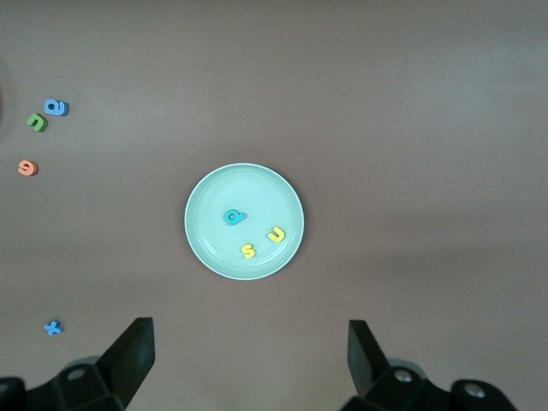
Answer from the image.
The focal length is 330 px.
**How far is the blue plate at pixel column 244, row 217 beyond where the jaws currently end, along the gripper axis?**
40.7 cm.

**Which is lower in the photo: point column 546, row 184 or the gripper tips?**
The gripper tips.

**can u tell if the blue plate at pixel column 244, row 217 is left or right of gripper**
Left.

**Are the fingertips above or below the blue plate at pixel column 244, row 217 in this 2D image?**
Below.

